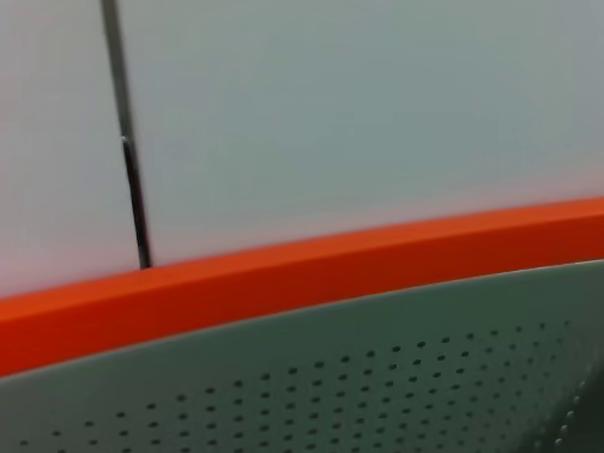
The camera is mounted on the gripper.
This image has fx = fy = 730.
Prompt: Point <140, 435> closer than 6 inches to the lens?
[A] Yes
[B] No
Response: B

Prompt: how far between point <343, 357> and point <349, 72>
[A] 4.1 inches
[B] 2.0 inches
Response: A

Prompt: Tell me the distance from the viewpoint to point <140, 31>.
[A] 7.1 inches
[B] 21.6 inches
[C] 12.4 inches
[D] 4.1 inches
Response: A

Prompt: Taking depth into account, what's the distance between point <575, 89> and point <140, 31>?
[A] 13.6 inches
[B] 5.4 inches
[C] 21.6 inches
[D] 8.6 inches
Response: B

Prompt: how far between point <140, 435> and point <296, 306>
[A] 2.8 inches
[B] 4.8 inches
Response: A

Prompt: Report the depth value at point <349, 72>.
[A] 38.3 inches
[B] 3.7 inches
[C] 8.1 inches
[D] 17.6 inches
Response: C

